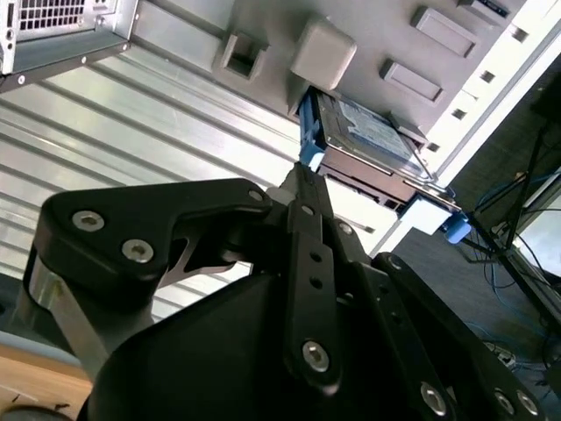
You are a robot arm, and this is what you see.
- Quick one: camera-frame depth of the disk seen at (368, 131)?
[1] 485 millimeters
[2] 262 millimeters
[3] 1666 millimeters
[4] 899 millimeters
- [2] 262 millimeters
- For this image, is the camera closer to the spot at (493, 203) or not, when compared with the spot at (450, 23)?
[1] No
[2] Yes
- [1] No
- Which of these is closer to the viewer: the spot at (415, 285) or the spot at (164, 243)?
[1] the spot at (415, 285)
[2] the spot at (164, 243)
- [2] the spot at (164, 243)
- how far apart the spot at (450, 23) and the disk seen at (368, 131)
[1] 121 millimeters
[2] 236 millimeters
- [1] 121 millimeters
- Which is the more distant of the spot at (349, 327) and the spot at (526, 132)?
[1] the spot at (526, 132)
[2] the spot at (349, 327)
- [1] the spot at (526, 132)
